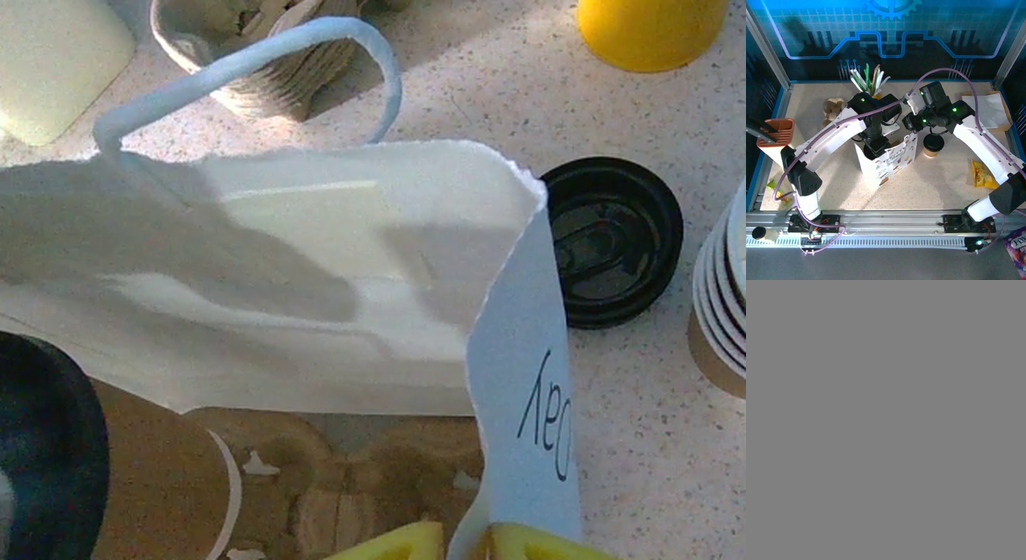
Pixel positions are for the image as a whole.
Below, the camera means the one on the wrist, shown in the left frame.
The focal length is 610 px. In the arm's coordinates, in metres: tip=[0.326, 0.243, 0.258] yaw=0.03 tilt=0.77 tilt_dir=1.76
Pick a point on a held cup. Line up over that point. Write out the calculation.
Held cup: pixel (142, 491)
Where the gripper would land: (464, 552)
Gap right in the picture ~ -0.107 m
Gap up in the picture ~ 0.012 m
Picture right, in the arm's axes = (cos(yaw), sin(yaw)) = (cos(0.03), sin(0.03)) = (1.000, 0.030)
Picture up, in the arm's axes = (-sin(yaw), cos(yaw)) = (-0.030, 1.000)
Move = gap right * picture right + gap up * picture up = -0.107 * (1.000, 0.030) + 0.012 * (-0.030, 1.000) = (-0.107, 0.009) m
New position = tip + move = (0.326, 0.243) + (-0.107, 0.009) = (0.219, 0.252) m
Length of the move = sqrt((-0.107)**2 + 0.009**2) = 0.107 m
Already lined up (within 0.02 m)? 0.107 >= 0.02, so no
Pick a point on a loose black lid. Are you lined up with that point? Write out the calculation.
Loose black lid: pixel (611, 243)
Where the gripper would land: (464, 552)
Gap right in the picture ~ 0.049 m
Gap up in the picture ~ 0.146 m
Picture right, in the arm's axes = (cos(yaw), sin(yaw)) = (cos(0.03), sin(0.03)) = (1.000, 0.030)
Picture up, in the arm's axes = (-sin(yaw), cos(yaw)) = (-0.030, 1.000)
Move = gap right * picture right + gap up * picture up = 0.049 * (1.000, 0.030) + 0.146 * (-0.030, 1.000) = (0.045, 0.147) m
New position = tip + move = (0.326, 0.243) + (0.045, 0.147) = (0.371, 0.390) m
Length of the move = sqrt(0.045**2 + 0.147**2) = 0.154 m
Lined up (within 0.02 m)? 0.154 >= 0.02, so no
